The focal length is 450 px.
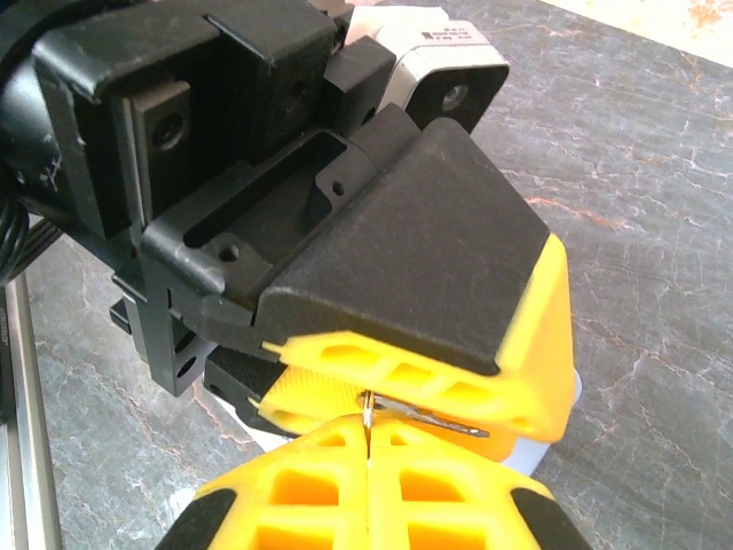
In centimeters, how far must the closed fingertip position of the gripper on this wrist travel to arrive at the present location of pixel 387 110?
7.2

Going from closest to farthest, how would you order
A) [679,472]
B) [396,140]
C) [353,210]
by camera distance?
1. [353,210]
2. [396,140]
3. [679,472]

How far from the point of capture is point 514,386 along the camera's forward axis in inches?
2.80

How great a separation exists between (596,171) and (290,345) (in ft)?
1.323

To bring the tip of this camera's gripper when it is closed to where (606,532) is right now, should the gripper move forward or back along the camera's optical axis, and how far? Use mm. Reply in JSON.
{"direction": "forward", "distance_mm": 147}

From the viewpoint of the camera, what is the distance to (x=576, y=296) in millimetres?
328

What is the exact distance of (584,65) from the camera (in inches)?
19.42

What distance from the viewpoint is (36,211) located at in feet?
0.322

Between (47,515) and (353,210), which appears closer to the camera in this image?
(353,210)

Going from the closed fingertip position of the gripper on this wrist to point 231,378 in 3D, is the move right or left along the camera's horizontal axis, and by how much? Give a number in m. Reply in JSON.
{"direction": "left", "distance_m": 0.031}

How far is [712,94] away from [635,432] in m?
0.359

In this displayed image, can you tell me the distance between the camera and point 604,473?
0.257 meters

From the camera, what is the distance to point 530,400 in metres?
0.074

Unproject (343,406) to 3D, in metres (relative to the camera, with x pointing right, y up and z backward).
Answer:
(-0.006, -0.030, -0.101)

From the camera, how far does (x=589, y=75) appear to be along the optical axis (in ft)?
1.586

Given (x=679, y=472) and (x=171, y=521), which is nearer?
(x=679, y=472)

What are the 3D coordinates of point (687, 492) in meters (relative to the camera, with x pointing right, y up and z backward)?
(0.175, -0.122, -0.245)

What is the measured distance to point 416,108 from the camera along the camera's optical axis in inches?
5.27

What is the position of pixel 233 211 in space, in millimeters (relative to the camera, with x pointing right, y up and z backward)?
(-23, 10, -74)

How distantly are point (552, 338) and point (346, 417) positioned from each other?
0.139 feet

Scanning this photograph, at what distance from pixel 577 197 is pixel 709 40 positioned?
27.3 cm

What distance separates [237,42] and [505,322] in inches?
2.31

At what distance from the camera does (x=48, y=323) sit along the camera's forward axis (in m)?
0.403

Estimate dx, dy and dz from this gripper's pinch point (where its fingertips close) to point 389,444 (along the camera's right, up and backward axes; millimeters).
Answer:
(3, 5, 14)

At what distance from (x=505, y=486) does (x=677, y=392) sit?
276 mm

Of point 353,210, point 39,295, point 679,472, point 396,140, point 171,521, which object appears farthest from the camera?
point 39,295

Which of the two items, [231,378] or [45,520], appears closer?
[231,378]
